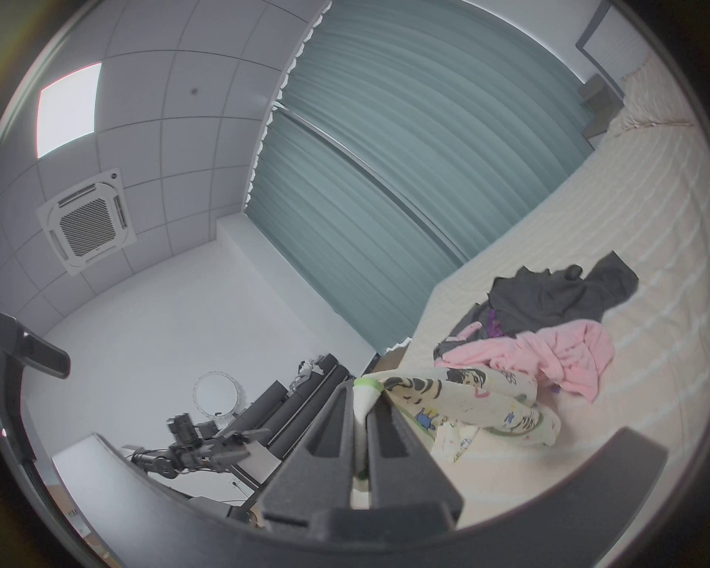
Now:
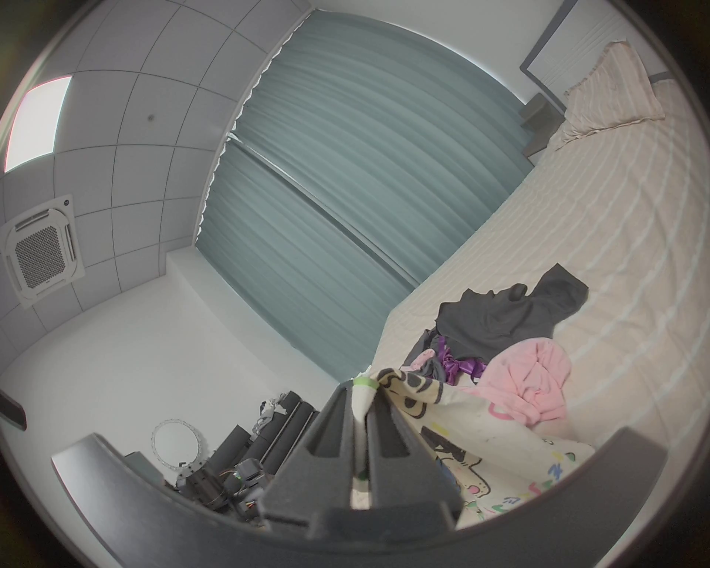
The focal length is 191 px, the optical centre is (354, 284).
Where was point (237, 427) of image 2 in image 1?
[276, 383]
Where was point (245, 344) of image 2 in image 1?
[290, 306]
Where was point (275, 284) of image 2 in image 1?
[322, 250]
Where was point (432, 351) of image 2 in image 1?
[479, 324]
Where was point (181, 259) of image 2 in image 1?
[231, 225]
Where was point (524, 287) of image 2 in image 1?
[579, 269]
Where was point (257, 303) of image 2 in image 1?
[304, 268]
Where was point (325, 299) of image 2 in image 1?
[371, 268]
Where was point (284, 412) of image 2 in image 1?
[321, 372]
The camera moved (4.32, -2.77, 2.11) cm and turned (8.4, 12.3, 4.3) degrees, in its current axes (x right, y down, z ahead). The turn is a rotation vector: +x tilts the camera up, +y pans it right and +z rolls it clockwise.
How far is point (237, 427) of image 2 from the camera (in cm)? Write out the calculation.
Match in image 1: (276, 383)
Lens distortion: too large to triangulate
Estimated depth ~ 129.1 cm
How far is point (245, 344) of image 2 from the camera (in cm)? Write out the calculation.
Match in image 1: (290, 306)
Lens distortion: too large to triangulate
Estimated depth ~ 189.5 cm
